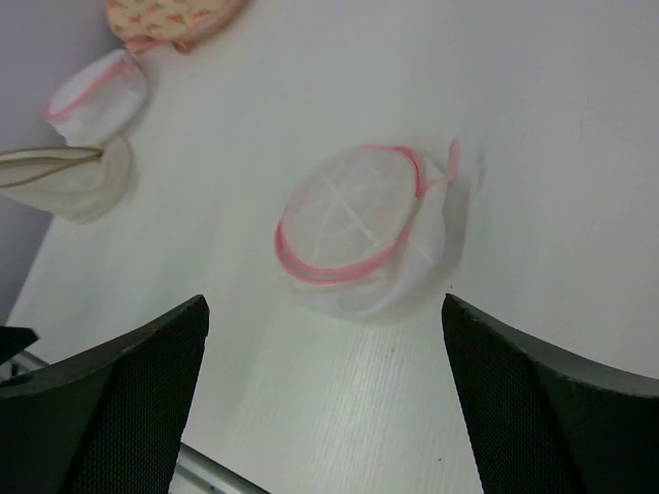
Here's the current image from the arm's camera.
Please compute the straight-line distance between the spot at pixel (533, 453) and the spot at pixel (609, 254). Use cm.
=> approx. 31.3cm
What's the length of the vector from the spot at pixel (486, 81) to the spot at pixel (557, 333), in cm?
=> approx. 26.3cm
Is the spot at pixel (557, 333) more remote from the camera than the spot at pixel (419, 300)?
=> no
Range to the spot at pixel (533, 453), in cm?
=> approx. 8.4cm
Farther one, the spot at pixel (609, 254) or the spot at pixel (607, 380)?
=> the spot at pixel (609, 254)
